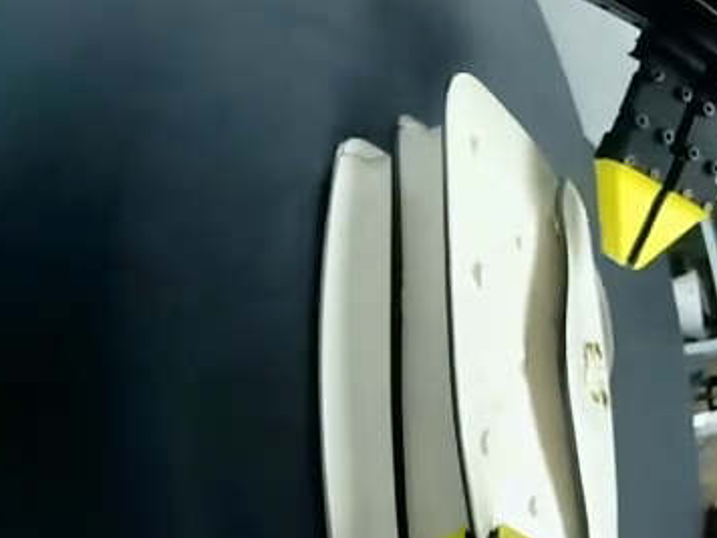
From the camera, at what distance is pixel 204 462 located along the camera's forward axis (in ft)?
0.363

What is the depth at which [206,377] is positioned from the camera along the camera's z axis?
0.396 ft

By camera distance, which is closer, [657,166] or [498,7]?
[657,166]

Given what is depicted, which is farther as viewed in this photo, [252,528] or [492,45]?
[492,45]

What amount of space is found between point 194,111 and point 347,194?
0.233ft

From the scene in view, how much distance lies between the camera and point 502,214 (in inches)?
5.61

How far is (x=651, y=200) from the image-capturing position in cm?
13.7

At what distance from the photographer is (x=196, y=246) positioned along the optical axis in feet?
0.433

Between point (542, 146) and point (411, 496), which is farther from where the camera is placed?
point (542, 146)

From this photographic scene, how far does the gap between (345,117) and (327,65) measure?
0.032 metres

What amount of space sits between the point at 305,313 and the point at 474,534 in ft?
0.298

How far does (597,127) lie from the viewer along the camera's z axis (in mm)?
401

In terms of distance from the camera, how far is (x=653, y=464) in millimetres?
319

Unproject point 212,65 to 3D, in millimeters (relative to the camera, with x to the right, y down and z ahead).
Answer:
(-64, -84, 153)

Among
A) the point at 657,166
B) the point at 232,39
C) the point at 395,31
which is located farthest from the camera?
the point at 395,31

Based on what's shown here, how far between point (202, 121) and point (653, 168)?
168 millimetres

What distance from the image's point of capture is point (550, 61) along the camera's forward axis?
1.382ft

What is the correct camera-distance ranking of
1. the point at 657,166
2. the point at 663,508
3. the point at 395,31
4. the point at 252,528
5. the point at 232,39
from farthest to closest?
the point at 663,508 → the point at 395,31 → the point at 232,39 → the point at 657,166 → the point at 252,528

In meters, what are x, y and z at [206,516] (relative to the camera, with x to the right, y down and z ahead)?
(-0.049, 0.067, 0.104)

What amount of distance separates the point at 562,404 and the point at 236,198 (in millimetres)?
137

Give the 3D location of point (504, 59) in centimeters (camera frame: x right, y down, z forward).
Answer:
(11.2, -19.2, 33.3)

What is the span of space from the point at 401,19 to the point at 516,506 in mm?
277

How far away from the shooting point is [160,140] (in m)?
0.133
